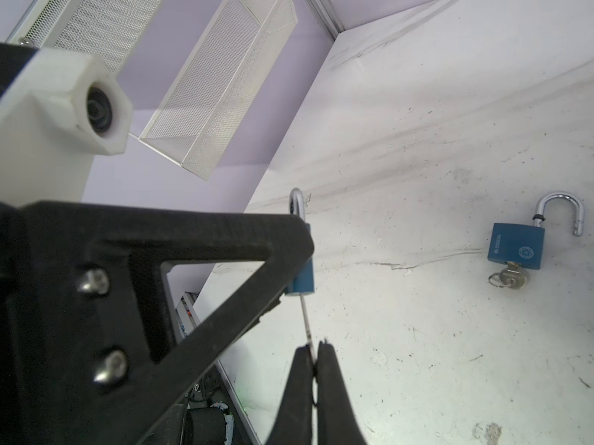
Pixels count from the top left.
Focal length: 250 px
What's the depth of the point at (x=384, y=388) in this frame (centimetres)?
26 cm or so.
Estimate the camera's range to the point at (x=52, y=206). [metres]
The camera is 0.07 m from the point at (x=52, y=206).
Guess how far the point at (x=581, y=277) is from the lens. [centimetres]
It's 19 cm away.
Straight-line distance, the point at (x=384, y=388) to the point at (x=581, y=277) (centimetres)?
20 cm or so.
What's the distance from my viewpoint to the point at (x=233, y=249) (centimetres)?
About 9 cm.
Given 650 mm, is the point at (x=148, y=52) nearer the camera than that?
yes
